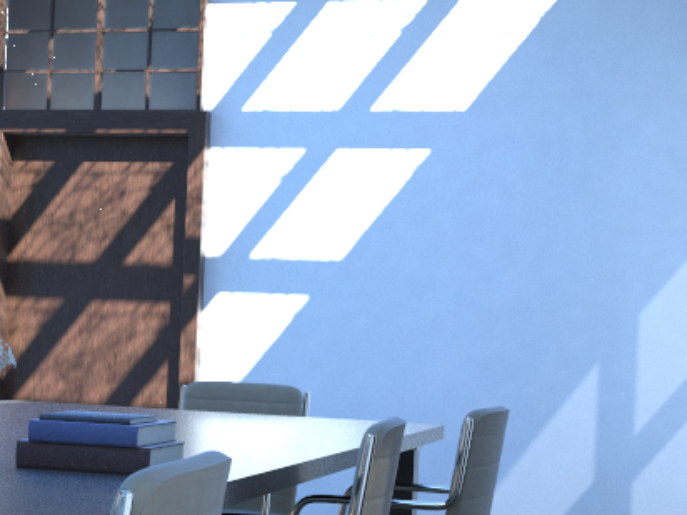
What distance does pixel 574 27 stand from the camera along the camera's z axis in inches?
327

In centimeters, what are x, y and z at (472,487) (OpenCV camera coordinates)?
(38, 68, 438)

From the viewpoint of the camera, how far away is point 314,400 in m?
8.51

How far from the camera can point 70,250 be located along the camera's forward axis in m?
8.99

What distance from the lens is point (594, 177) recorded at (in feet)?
27.0

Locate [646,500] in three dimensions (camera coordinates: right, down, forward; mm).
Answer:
(1648, 1328, 8046)

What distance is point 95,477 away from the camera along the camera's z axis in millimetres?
2903

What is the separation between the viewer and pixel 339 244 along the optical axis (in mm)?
8547

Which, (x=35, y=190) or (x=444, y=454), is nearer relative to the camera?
(x=444, y=454)

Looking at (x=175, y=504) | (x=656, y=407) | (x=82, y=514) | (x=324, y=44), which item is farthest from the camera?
(x=324, y=44)

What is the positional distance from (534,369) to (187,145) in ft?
8.05

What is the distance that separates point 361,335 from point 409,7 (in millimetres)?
1894

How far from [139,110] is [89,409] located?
354cm

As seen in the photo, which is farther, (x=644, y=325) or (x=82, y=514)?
(x=644, y=325)

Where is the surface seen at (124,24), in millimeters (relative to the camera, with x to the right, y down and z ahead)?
(-1313, -1391, 8891)

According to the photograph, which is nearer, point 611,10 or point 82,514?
point 82,514

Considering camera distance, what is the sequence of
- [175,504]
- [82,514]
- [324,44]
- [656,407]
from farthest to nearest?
[324,44], [656,407], [82,514], [175,504]

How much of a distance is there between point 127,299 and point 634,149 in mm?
3090

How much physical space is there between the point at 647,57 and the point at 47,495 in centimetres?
627

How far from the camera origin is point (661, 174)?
26.8ft

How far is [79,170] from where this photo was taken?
9006mm

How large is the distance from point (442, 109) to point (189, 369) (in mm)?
2095

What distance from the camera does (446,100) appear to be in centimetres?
846
